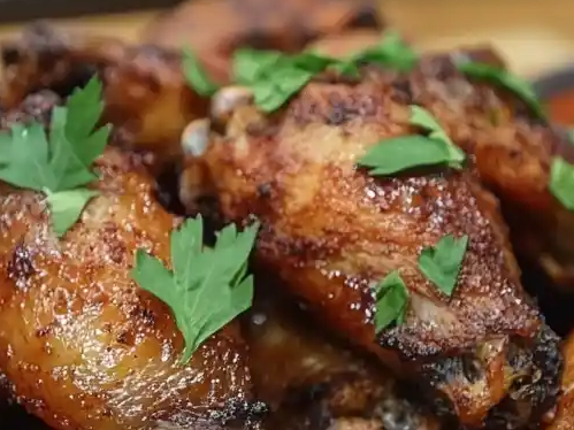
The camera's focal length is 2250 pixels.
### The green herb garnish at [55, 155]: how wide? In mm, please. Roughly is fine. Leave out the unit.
19

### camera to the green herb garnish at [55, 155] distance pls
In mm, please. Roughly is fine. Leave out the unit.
336

